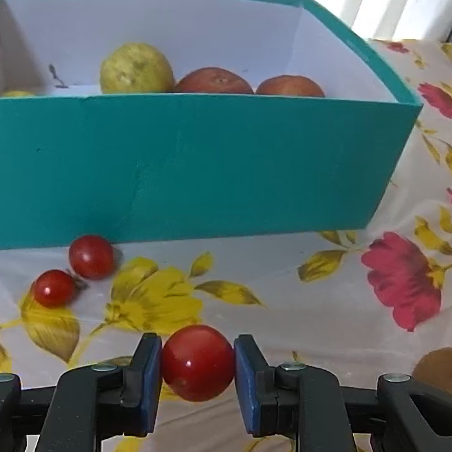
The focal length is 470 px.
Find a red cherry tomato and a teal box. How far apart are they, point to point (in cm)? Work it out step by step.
Red cherry tomato: pixel (198, 357), depth: about 12.8 cm
Teal box: pixel (58, 164), depth: about 24.3 cm
Difference in the image plane: about 10.3 cm
Depth difference = 24.3 - 12.8 = 11.5 cm
Straight-line distance = sqrt(difference in the image plane^2 + depth difference^2) = sqrt(10.3^2 + 11.5^2) = 15.4 cm
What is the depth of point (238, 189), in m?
0.285
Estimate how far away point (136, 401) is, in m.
0.094
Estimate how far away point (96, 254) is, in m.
0.269
